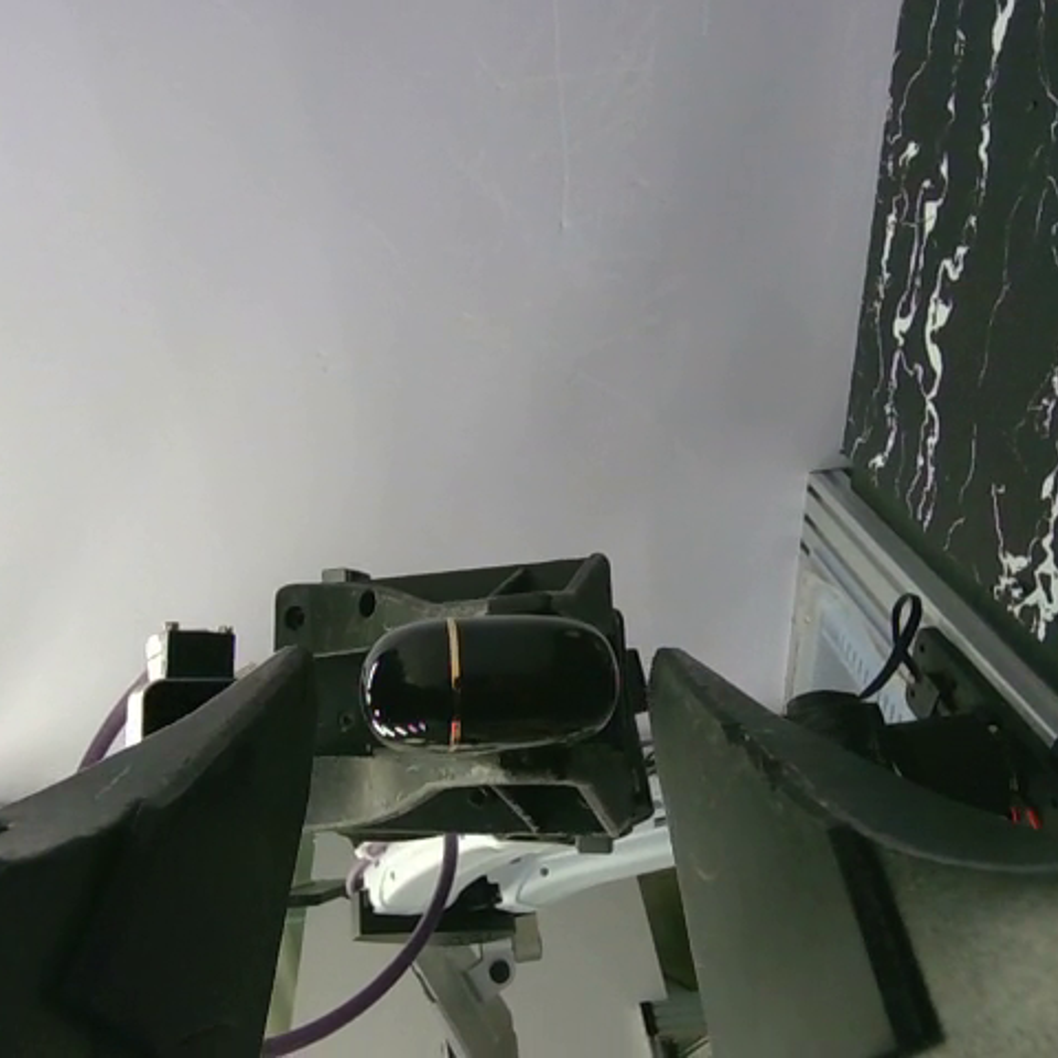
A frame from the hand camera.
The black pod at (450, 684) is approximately 2.2 cm in width.
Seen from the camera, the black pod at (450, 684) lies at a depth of 13.7 cm.
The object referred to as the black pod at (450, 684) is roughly 4.2 cm long.
